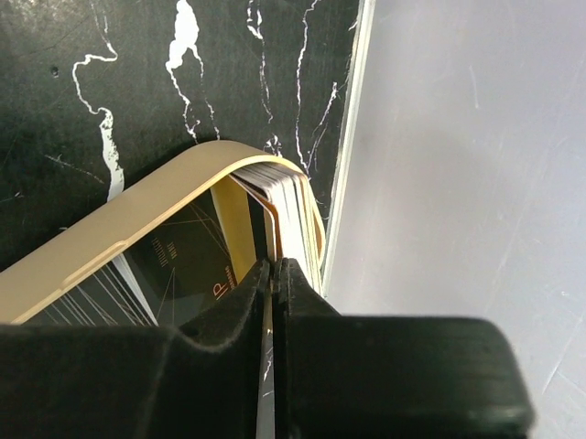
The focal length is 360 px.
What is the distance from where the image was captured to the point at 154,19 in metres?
0.14

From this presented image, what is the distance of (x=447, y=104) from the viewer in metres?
0.23

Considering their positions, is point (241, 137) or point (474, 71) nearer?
point (241, 137)

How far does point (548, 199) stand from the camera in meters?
0.20

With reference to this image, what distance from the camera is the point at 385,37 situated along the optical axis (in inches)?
9.73

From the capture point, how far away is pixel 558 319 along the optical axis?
0.695ft

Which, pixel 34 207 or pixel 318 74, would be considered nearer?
pixel 34 207

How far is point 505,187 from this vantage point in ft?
0.71

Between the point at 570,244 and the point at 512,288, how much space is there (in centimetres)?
4.4

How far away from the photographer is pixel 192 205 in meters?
0.17

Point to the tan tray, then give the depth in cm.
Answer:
(137, 216), 13.8 cm

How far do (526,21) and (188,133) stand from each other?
0.619 ft

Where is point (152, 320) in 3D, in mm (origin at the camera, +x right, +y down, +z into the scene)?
(-70, 48, 177)

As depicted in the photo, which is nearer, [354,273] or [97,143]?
[97,143]

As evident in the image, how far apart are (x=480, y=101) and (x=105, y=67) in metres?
0.20

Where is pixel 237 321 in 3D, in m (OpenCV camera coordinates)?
(-0.013, 0.022, 0.081)

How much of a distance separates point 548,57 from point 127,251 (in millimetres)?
231

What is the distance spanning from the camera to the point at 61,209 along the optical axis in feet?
0.49
